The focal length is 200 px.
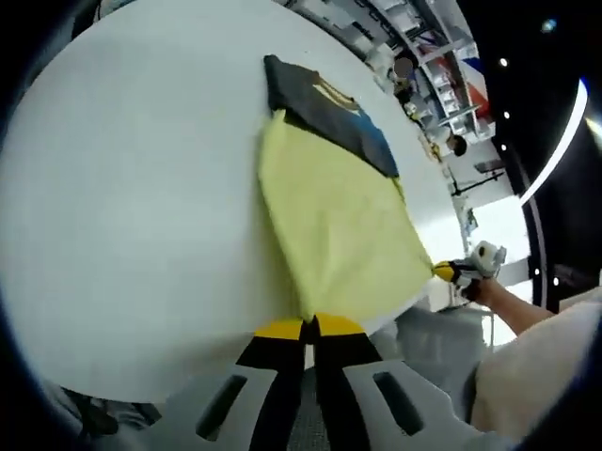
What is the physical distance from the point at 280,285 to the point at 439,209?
91.9 cm

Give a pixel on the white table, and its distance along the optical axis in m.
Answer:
[141, 188], 0.108 m

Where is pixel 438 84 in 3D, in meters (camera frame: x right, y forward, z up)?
(1.963, 1.863, 2.071)

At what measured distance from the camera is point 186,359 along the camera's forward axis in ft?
0.321

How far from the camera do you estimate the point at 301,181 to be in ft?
0.669

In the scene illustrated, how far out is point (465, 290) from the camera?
1.091 ft

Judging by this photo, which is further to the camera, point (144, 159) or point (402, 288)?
point (402, 288)

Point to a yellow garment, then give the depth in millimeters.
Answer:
(339, 225), 218 millimeters

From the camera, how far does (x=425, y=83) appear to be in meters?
2.380

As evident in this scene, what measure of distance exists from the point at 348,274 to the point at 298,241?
0.232 ft

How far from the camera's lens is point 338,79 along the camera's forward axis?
0.413 metres

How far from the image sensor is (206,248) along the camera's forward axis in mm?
133

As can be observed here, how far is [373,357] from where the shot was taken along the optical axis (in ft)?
0.202

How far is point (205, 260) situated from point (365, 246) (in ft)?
0.604

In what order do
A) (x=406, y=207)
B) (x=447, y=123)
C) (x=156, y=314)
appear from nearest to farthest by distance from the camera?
(x=156, y=314) < (x=406, y=207) < (x=447, y=123)

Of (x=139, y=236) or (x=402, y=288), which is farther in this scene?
(x=402, y=288)

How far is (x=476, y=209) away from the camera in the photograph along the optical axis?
396.3 centimetres

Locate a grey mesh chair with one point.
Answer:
(433, 348)

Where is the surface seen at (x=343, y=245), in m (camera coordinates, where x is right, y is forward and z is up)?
(0.042, 0.213, -0.022)

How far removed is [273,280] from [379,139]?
0.412 meters
